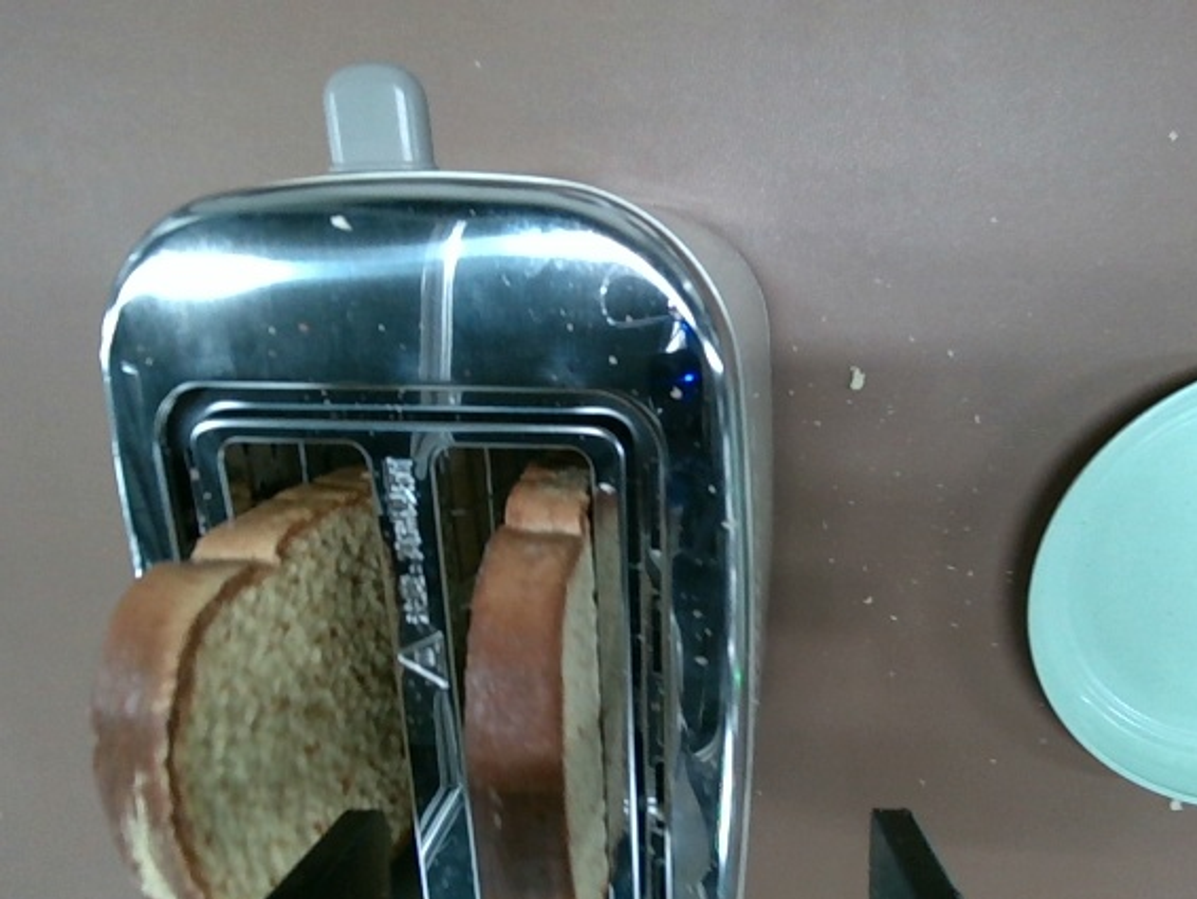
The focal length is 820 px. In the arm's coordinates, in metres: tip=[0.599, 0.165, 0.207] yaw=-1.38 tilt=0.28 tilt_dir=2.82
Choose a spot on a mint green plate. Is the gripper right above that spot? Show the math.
Mint green plate: pixel (1191, 591)
Going straight down, the gripper lands at: (658, 735)
Offset right in the image: about 0.197 m
Offset up in the image: about -0.033 m (measured in the arm's xy plane; from this camera angle, the point appears above the landing spot)
Image right, in the arm's axes = (cos(yaw), sin(yaw)) = (cos(-1.38), sin(-1.38)) = (0.190, -0.982)
Image up, in the arm's axes = (-sin(yaw), cos(yaw)) = (0.982, 0.190)
Move = offset right * image right + offset up * image up = 0.197 * (0.190, -0.982) + (-0.033) * (0.982, 0.190) = (0.005, -0.200) m
Goal = tip + move = (0.599, 0.165) + (0.005, -0.200) = (0.604, -0.035) m
Distance to move = sqrt(0.005^2 + (-0.200)^2) = 0.200 m
Lined up (within 0.02 m)? 0.200 >= 0.02, so no
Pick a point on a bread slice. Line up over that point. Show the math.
Bread slice: pixel (533, 682)
Going straight down, the gripper lands at: (658, 735)
Offset right in the image: about -0.017 m
Offset up in the image: about 0.034 m
Image right, in the arm's axes = (cos(yaw), sin(yaw)) = (cos(-1.38), sin(-1.38)) = (0.190, -0.982)
Image up, in the arm's axes = (-sin(yaw), cos(yaw)) = (0.982, 0.190)
Move = offset right * image right + offset up * image up = -0.017 * (0.190, -0.982) + 0.034 * (0.982, 0.190) = (0.030, 0.023) m
Goal = tip + move = (0.599, 0.165) + (0.030, 0.023) = (0.629, 0.188) m
Distance to move = sqrt(0.030^2 + 0.023^2) = 0.038 m
Lined up before moving (within 0.02 m)? 0.038 >= 0.02, so no
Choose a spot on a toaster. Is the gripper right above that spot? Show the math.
Toaster: pixel (402, 318)
Going straight down, the gripper lands at: (658, 735)
Offset right in the image: about -0.051 m
Offset up in the image: about 0.096 m
Image right, in the arm's axes = (cos(yaw), sin(yaw)) = (cos(-1.38), sin(-1.38)) = (0.190, -0.982)
Image up, in the arm's axes = (-sin(yaw), cos(yaw)) = (0.982, 0.190)
Move = offset right * image right + offset up * image up = -0.051 * (0.190, -0.982) + 0.096 * (0.982, 0.190) = (0.085, 0.068) m
Goal = tip + move = (0.599, 0.165) + (0.085, 0.068) = (0.684, 0.233) m
Distance to move = sqrt(0.085^2 + 0.068^2) = 0.109 m
Lined up (within 0.02 m)? 0.109 >= 0.02, so no
